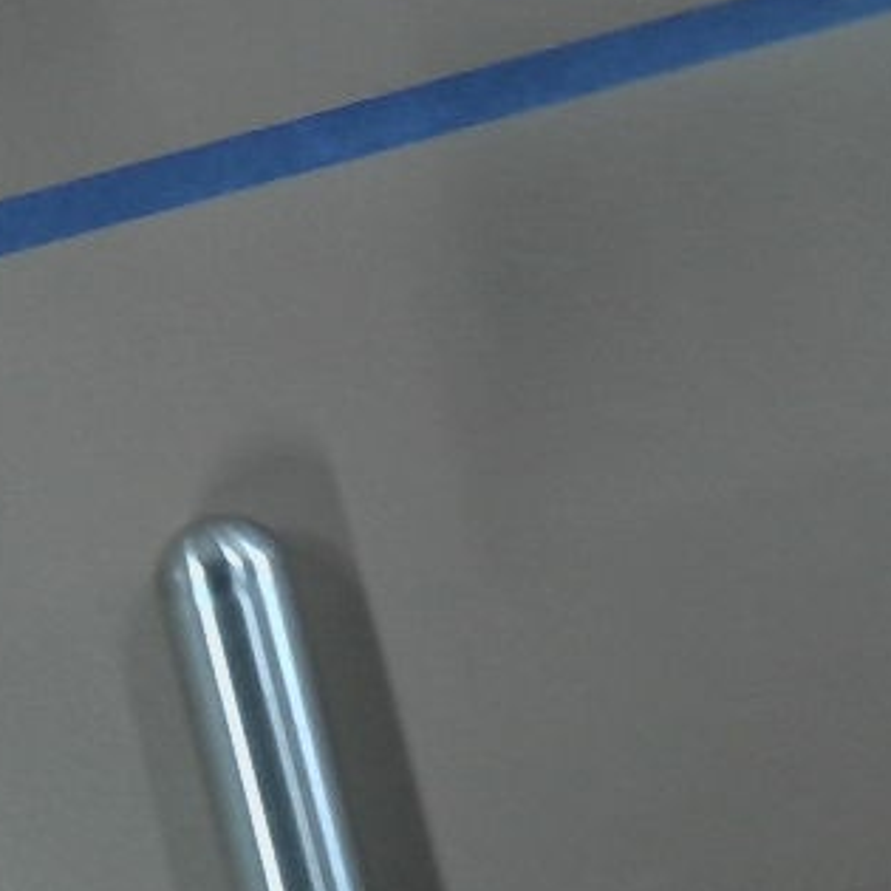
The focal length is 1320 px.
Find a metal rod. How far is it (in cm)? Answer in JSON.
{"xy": [236, 623], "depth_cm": 22.8}
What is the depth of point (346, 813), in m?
0.232
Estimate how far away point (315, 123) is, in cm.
24.0
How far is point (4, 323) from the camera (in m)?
0.243
